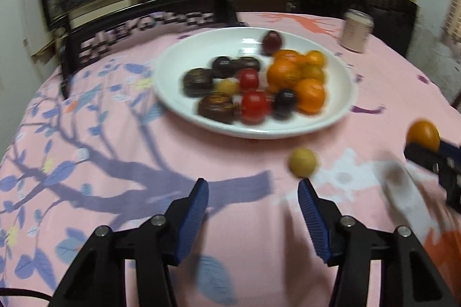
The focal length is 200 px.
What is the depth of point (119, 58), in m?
0.300
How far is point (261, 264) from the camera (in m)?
0.119
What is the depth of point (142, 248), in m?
0.059
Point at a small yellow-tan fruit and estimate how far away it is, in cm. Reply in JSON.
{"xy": [302, 162], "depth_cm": 15.9}
